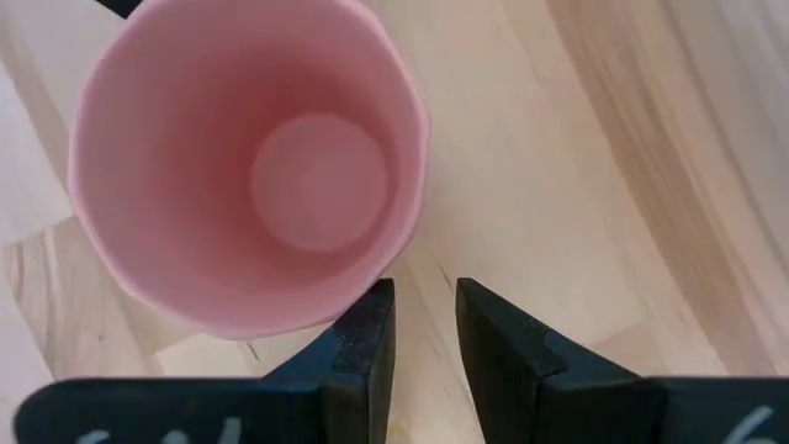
the pink mug located at 250,143 gripper-relative location	7.2 cm to the left, 2.8 cm up, 7.9 cm forward
